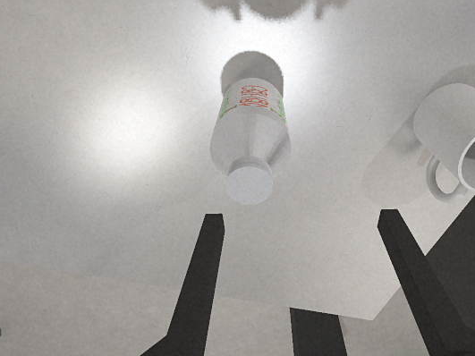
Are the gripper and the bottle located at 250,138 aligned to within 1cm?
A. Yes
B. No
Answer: B
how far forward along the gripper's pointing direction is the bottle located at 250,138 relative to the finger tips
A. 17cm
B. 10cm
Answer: B
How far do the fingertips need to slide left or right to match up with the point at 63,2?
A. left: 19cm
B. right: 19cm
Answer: A
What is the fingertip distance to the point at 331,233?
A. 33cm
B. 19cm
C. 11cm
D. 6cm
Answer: A
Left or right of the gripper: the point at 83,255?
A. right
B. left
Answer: B
